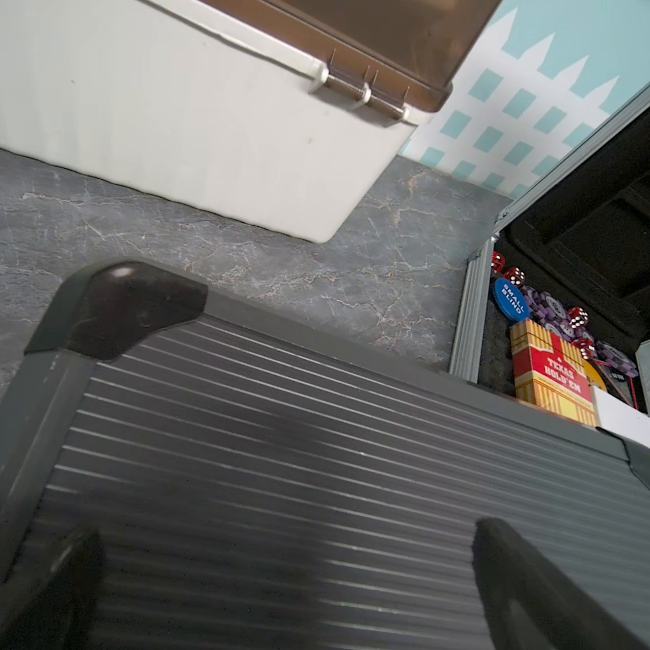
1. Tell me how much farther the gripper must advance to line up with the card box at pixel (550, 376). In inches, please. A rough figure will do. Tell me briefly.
Around 8 in forward.
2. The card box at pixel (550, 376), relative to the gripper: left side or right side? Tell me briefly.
The card box at pixel (550, 376)? right.
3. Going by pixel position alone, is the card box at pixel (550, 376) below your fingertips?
No.
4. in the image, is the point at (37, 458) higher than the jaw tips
Yes.
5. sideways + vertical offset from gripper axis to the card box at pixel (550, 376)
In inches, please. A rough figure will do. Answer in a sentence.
It's 9 in right and 4 in down.
